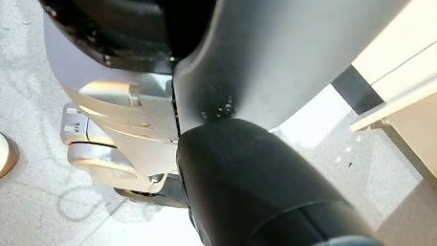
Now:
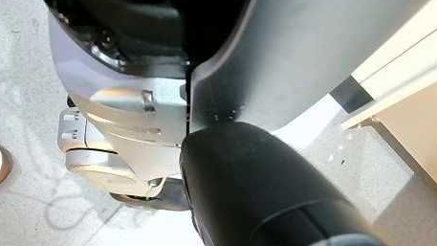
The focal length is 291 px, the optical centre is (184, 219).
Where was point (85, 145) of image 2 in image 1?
[87, 138]
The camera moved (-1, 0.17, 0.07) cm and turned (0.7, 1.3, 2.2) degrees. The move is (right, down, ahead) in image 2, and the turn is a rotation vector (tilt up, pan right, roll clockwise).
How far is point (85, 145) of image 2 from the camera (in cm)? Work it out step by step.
Match in image 1: (87, 138)
Lens distortion: small
Without the rotation = (87, 138) rotated by (-0.7, -1.3, -2.2) degrees = (77, 145)
Shift in x = 77 - 85 = -8 px, too small to triangulate
Depth ≈ 30.0 cm
